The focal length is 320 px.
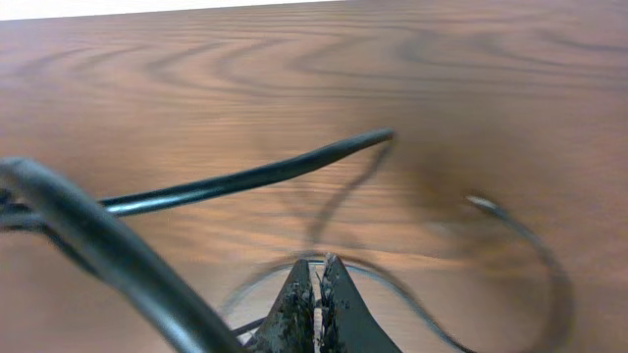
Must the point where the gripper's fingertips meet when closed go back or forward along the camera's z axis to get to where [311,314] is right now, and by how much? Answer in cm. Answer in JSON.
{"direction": "back", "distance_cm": 2.5}

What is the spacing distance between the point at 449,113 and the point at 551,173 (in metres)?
0.12

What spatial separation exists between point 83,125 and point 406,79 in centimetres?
41.5

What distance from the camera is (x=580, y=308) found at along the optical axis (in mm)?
283

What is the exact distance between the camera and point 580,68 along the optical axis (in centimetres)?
35.7

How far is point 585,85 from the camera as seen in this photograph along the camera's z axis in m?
0.35

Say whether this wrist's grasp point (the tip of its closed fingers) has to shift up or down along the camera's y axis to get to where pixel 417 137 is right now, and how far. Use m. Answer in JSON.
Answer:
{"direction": "up", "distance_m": 0.076}

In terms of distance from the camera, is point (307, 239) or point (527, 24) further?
point (527, 24)

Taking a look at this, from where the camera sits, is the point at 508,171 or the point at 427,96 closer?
the point at 508,171

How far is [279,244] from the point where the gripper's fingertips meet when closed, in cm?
24.3

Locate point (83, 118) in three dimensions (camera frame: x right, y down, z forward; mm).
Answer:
(-300, -75, 416)

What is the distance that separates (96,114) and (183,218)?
0.20 m

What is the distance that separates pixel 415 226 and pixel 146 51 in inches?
16.53

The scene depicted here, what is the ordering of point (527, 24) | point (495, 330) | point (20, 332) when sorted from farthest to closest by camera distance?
1. point (527, 24)
2. point (20, 332)
3. point (495, 330)

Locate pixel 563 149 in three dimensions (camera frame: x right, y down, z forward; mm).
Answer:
(264, -27, 330)

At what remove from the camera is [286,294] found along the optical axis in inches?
3.07

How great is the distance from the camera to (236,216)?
0.35m

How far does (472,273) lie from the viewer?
0.30m

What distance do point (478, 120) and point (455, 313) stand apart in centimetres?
20.4

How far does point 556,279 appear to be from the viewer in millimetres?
292

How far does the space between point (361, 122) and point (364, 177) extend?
6.8cm

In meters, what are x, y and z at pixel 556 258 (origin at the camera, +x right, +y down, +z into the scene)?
(0.232, 0.079, 0.298)

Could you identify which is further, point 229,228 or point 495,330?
point 229,228

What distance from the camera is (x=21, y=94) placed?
44.2 centimetres

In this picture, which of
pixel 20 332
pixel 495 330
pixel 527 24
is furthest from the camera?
pixel 527 24

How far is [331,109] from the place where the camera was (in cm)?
37.7

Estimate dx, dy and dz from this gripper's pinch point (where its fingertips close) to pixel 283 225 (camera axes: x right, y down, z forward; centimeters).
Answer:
(-3.0, 1.9, 24.5)
